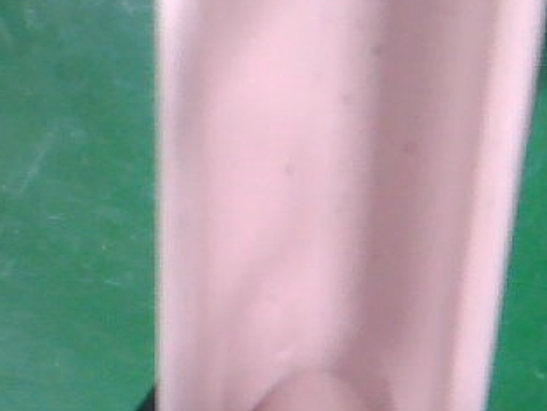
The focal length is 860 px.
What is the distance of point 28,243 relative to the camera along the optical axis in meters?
0.234

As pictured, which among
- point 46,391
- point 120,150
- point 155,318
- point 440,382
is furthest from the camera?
point 46,391

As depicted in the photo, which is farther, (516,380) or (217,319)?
(516,380)

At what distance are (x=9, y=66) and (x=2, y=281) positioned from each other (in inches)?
2.91

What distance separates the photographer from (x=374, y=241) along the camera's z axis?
0.110m

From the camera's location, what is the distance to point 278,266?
10.9 cm

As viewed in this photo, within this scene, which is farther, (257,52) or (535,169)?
(535,169)

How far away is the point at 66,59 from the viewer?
193mm

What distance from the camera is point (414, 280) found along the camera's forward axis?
109 mm

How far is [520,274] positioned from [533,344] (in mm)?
24

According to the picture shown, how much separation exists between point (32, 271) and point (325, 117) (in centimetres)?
15.4

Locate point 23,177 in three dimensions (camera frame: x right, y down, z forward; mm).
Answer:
(-63, -7, 219)

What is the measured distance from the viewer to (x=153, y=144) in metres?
0.204

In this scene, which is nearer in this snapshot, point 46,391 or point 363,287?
point 363,287

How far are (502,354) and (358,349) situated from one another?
4.85 inches

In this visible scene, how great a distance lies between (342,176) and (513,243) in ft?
0.324

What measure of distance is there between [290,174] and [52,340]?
0.556 ft

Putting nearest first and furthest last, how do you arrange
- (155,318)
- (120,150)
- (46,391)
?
(120,150)
(155,318)
(46,391)

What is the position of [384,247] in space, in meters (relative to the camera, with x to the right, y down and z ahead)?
(0.014, 0.005, 0.110)

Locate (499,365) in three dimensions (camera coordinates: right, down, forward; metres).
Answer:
(0.058, 0.042, 0.221)

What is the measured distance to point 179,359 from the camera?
9.4 cm

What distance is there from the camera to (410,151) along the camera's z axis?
110mm

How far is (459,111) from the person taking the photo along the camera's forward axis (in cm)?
11.0
